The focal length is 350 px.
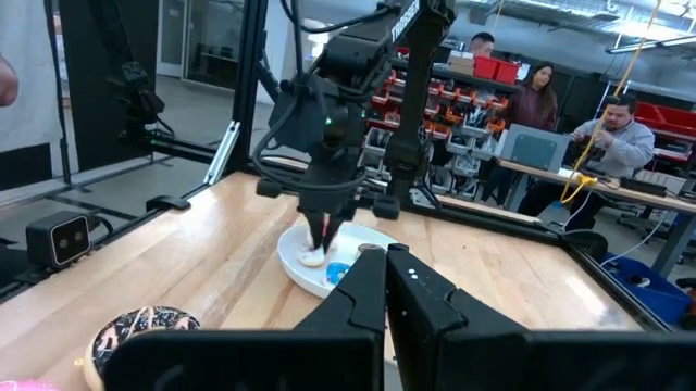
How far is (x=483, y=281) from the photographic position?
52.6 centimetres

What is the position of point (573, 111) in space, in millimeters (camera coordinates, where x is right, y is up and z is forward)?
(2389, 914, 3713)

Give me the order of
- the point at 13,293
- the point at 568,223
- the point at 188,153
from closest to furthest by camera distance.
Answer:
the point at 13,293
the point at 188,153
the point at 568,223

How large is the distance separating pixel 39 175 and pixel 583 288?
2737 mm

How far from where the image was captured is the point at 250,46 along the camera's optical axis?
67.8 centimetres

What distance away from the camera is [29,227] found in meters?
0.340

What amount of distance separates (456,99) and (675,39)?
3.551 metres

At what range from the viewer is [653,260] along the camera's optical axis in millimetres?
2879

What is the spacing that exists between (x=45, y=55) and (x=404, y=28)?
7.891ft

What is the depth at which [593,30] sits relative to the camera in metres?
4.051

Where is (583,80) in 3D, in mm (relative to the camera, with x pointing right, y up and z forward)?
(2475, 1230, 3682)

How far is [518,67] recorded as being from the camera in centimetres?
206.6

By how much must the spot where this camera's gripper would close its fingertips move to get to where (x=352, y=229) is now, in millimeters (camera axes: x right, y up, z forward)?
(-5, -34, 451)

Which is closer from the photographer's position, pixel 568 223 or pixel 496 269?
pixel 496 269

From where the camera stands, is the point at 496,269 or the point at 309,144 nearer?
the point at 309,144

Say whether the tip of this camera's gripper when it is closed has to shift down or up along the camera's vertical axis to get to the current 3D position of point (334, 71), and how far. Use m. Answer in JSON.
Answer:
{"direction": "up", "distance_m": 0.158}

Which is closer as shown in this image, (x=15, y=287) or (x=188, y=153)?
(x=15, y=287)

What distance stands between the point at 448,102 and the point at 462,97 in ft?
0.284

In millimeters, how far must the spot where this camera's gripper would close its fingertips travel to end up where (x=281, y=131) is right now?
281

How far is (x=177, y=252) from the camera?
43.6cm

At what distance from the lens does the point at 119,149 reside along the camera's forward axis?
2.639 metres

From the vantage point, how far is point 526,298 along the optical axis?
509mm

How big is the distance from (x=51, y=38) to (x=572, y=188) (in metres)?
3.221

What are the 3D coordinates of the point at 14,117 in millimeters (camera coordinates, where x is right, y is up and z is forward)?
(-1811, 428, 1881)

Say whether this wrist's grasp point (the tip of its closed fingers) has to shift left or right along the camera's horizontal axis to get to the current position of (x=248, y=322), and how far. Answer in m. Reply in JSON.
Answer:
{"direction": "left", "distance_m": 0.111}

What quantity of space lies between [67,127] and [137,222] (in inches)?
92.77

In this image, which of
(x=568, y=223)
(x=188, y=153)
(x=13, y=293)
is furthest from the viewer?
(x=568, y=223)
